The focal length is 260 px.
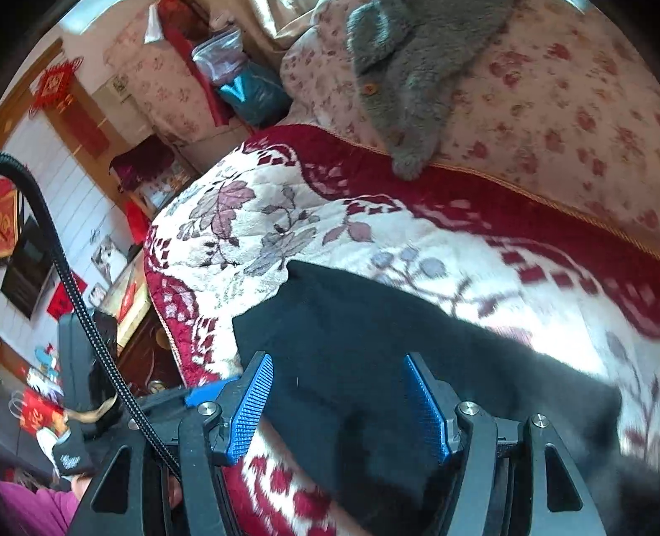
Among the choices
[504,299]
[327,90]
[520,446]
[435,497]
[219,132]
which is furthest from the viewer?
[219,132]

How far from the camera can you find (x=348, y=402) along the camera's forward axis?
0.500 ft

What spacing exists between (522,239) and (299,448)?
0.284 metres

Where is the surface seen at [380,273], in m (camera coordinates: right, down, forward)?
(0.049, 0.005, 0.249)

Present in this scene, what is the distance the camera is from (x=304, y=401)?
163mm

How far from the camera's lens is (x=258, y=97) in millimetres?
774

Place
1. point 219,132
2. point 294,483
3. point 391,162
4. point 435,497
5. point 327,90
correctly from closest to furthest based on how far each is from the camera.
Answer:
point 435,497, point 294,483, point 391,162, point 327,90, point 219,132

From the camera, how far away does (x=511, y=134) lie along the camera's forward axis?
0.797 ft

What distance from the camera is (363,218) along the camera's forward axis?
0.356 metres

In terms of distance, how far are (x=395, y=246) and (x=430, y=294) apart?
0.246 ft

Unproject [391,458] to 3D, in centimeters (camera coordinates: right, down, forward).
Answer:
(3.6, 11.1, 11.8)

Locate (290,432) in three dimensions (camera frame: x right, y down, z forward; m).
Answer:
(-0.028, 0.112, 0.151)

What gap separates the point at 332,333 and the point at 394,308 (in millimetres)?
48

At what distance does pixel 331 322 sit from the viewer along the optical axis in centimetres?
19.3

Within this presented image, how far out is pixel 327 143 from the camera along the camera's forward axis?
1.616ft

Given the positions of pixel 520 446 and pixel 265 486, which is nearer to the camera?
pixel 520 446

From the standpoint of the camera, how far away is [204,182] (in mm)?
583

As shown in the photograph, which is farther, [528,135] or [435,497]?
[528,135]

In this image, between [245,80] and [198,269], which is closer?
[198,269]

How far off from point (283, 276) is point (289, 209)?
7.08 inches

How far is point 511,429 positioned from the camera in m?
0.059

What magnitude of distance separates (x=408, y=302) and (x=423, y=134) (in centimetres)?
27.9

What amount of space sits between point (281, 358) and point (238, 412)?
11.8 cm
